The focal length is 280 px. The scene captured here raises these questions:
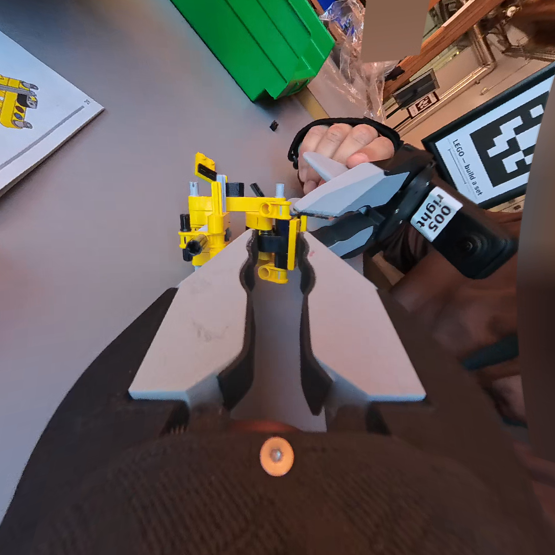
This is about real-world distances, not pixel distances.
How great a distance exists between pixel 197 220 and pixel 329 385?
0.10m

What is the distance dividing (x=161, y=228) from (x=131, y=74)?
0.14m

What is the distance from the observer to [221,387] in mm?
70

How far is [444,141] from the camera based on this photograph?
672mm

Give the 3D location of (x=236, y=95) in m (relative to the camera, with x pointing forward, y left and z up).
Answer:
(0.327, 0.049, 0.220)

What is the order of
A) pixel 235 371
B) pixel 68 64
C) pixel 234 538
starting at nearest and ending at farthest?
pixel 234 538, pixel 235 371, pixel 68 64

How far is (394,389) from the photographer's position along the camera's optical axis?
66 millimetres

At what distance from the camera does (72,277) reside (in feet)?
0.41

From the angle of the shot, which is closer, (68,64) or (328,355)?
(328,355)

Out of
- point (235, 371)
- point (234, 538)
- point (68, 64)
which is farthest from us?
point (68, 64)

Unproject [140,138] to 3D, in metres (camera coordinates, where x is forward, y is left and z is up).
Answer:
(0.187, 0.093, 0.095)

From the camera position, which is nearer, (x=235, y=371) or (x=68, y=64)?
(x=235, y=371)

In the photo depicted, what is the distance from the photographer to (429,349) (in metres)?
0.07

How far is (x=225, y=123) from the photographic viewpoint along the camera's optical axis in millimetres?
279

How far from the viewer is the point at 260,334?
19.3 centimetres

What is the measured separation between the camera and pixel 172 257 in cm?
16.7

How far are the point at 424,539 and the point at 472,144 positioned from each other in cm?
84.2

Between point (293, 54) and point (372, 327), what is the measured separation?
0.34 metres

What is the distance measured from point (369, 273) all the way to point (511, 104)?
535 millimetres

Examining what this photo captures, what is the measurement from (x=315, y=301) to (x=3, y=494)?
11.0cm

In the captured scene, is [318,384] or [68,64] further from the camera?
[68,64]

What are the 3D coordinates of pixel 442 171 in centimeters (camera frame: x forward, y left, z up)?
(71.1, -42.7, 27.4)

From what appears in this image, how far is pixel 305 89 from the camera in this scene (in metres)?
0.50
